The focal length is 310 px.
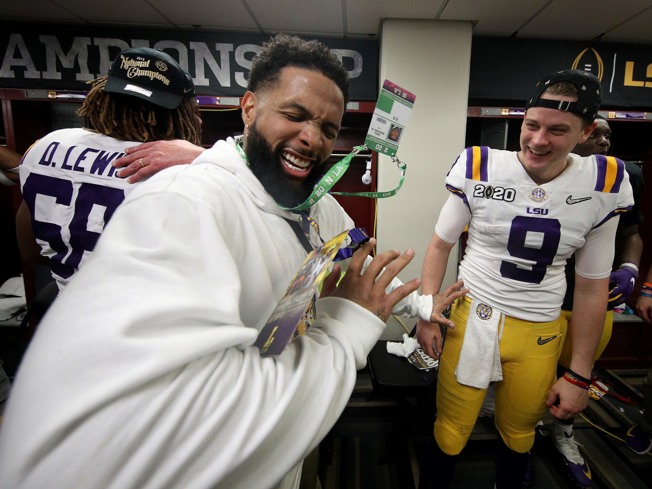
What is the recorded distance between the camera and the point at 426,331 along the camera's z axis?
1313 millimetres

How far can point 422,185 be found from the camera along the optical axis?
262cm

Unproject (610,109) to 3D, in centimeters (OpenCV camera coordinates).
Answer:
(252, -119, 274)

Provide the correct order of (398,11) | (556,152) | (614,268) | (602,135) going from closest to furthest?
(556,152), (602,135), (398,11), (614,268)

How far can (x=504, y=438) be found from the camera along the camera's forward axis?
131 centimetres

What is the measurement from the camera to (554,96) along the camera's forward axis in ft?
3.64

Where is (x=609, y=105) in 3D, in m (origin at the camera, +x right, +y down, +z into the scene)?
(2.47, -1.21, 2.69)

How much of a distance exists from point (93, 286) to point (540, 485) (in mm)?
2366

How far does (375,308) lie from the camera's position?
0.63m

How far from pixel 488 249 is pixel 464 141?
1.61 meters

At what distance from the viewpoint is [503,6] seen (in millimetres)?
2217

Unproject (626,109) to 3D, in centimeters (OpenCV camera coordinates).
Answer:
(264, -118, 270)

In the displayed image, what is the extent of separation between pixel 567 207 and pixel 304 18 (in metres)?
2.27

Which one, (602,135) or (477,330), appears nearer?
(477,330)

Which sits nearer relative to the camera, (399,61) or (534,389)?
(534,389)

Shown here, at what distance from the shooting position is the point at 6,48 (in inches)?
97.4

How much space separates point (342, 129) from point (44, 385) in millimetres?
3077

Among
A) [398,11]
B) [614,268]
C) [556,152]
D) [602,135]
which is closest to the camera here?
[556,152]

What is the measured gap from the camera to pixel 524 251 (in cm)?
122

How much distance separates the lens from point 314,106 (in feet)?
2.42

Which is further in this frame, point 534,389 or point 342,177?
point 342,177

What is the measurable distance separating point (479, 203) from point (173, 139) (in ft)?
3.80

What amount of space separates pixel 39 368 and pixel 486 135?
325 cm
